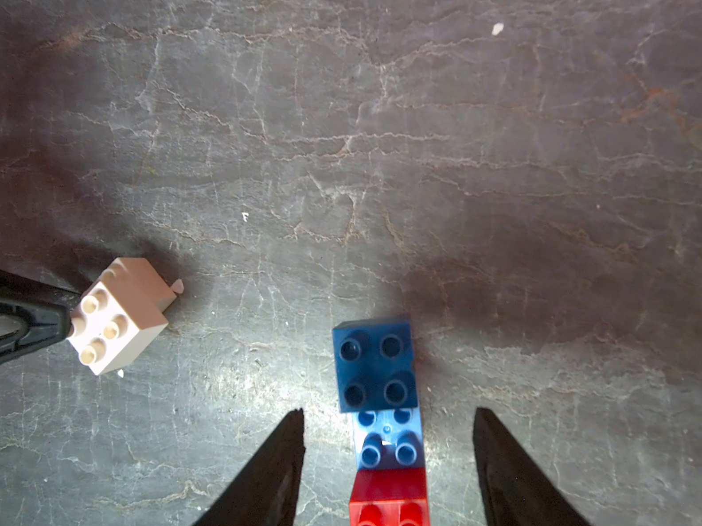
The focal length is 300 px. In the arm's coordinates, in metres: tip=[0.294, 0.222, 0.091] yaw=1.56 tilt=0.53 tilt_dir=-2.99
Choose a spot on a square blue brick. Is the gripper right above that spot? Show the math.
Square blue brick: at (374, 364)
Going straight down, the gripper lands at: (391, 405)
Gap right in the picture ≈ -0.007 m
Gap up in the picture ≈ 0.013 m
Picture right, in the arm's axes = (cos(yaw), sin(yaw)) = (cos(1.56), sin(1.56)) = (0.011, 1.000)
Picture up, in the arm's axes = (-sin(yaw), cos(yaw)) = (-1.000, 0.011)
Move = gap right × picture right + gap up × picture up = -0.007 × (0.011, 1.000) + 0.013 × (-1.000, 0.011) = (-0.013, -0.007) m
Target = tip + move = (0.294, 0.222) + (-0.013, -0.007) = (0.281, 0.215) m
Distance to move = √((-0.013)² + (-0.007)²) = 0.015 m
Lined up (within 0.02 m)? 0.015 < 0.02, so yes
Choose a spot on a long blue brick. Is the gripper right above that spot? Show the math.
Long blue brick: at (387, 443)
Going straight down, the gripper lands at: (391, 405)
Gap right in the picture ≈ -0.004 m
Gap up in the picture ≈ -0.024 m
Picture right, in the arm's axes = (cos(yaw), sin(yaw)) = (cos(1.56), sin(1.56)) = (0.011, 1.000)
Picture up, in the arm's axes = (-sin(yaw), cos(yaw)) = (-1.000, 0.011)
Move = gap right × picture right + gap up × picture up = -0.004 × (0.011, 1.000) + (-0.024) × (-1.000, 0.011) = (0.024, -0.004) m
Target = tip + move = (0.294, 0.222) + (0.024, -0.004) = (0.318, 0.218) m
Distance to move = √(0.024² + (-0.004)²) = 0.024 m
Lined up (within 0.02 m)? 0.024 ≥ 0.02, so no
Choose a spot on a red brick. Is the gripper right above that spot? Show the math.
Red brick: at (387, 502)
Going straight down, the gripper lands at: (391, 405)
Gap right in the picture ≈ -0.002 m
Gap up in the picture ≈ -0.037 m
Picture right, in the arm's axes = (cos(yaw), sin(yaw)) = (cos(1.56), sin(1.56)) = (0.011, 1.000)
Picture up, in the arm's axes = (-sin(yaw), cos(yaw)) = (-1.000, 0.011)
Move = gap right × picture right + gap up × picture up = -0.002 × (0.011, 1.000) + (-0.037) × (-1.000, 0.011) = (0.037, -0.002) m
Target = tip + move = (0.294, 0.222) + (0.037, -0.002) = (0.331, 0.220) m
Distance to move = √(0.037² + (-0.002)²) = 0.037 m
Lined up (within 0.02 m)? 0.037 ≥ 0.02, so no
